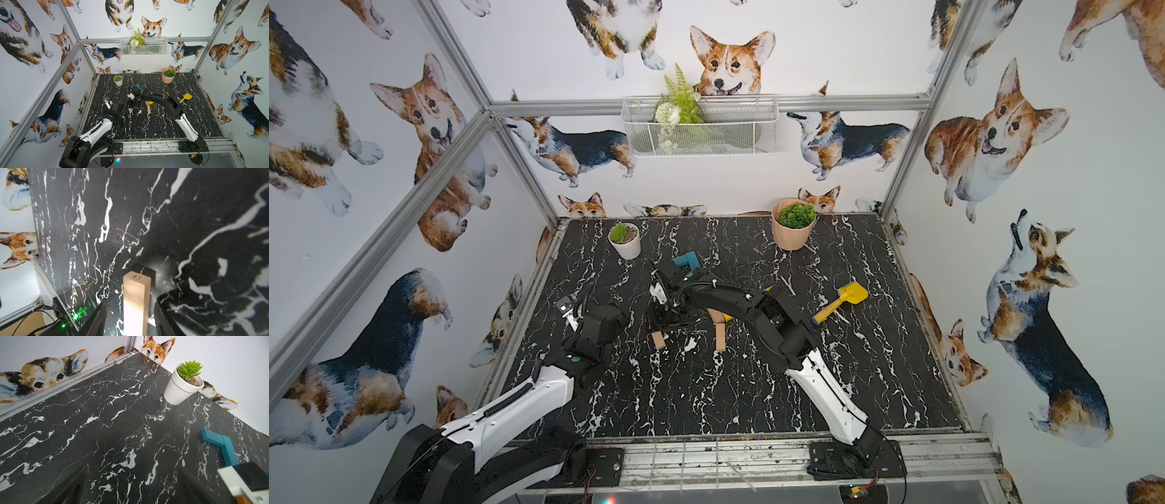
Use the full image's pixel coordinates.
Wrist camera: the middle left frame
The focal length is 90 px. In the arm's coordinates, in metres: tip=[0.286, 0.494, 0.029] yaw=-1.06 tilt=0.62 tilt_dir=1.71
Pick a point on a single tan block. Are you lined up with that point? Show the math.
Single tan block: at (136, 299)
Where the gripper would land if lowered straight down: (131, 306)
Gap right in the image ≈ 0.008 m
Gap up in the image ≈ 0.014 m
Image right, in the arm's axes = (cos(yaw), sin(yaw)) = (cos(-1.06), sin(-1.06)) = (0.489, -0.872)
Image up, in the arm's axes = (-sin(yaw), cos(yaw)) = (0.872, 0.489)
Move = gap right × image right + gap up × image up = 0.008 × (0.489, -0.872) + 0.014 × (0.872, 0.489) = (0.016, 0.000) m
New position = tip + move = (0.286, 0.494) + (0.016, 0.000) = (0.302, 0.494) m
Length of the move = √(0.016² + 0.000²) = 0.016 m
Lined up (within 0.02 m)? 0.016 < 0.02, so yes
